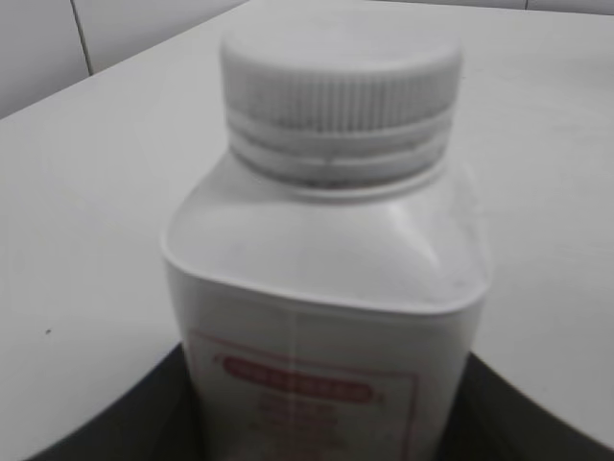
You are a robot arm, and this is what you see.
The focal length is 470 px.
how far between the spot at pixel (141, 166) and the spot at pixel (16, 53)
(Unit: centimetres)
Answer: 19.6 centimetres.
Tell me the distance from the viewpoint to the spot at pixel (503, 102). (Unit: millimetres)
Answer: 341 millimetres.
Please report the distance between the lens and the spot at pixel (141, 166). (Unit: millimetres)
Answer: 265 millimetres.
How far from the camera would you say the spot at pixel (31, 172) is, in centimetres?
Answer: 25.9 centimetres.
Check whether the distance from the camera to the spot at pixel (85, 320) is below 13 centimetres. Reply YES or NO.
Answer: NO.
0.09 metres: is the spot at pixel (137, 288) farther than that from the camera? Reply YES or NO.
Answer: YES.
